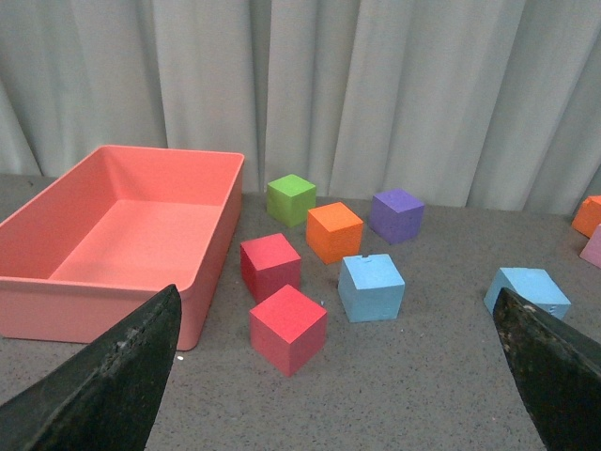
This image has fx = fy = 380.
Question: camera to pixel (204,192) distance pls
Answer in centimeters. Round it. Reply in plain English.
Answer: About 67 cm.

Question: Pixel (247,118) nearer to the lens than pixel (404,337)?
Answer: no

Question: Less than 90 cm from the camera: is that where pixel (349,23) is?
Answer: yes

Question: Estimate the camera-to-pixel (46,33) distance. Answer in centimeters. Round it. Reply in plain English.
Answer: I'd say 62 cm.

